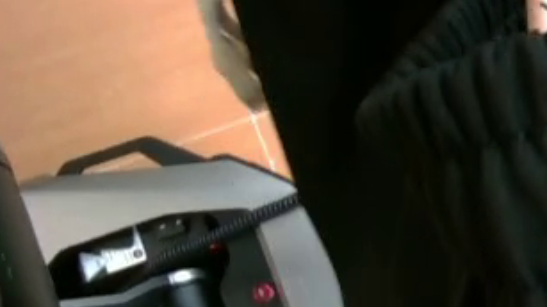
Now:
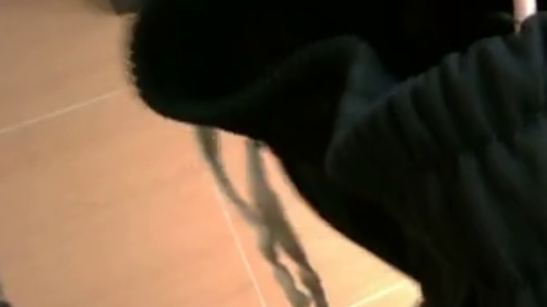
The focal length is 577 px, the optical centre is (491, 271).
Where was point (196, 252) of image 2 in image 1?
[158, 5]
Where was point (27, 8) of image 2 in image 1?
out of view
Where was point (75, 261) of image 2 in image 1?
out of view
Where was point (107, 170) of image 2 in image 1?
out of view
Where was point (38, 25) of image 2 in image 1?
out of view
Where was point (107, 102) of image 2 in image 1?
out of view
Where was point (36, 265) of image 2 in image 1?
out of view
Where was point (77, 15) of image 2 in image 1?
out of view
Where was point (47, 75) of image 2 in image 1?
out of view
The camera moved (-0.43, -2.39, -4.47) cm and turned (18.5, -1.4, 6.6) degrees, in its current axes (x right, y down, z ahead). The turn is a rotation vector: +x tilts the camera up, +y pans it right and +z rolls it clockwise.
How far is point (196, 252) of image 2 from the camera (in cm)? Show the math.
Same point in image 1: (158, 5)
Lens distortion: too large to triangulate
Depth by eye ≈ 139.0 cm
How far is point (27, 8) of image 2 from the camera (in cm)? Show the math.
Same point in image 1: out of view, so can't triangulate
Depth by eye ≈ 163.5 cm
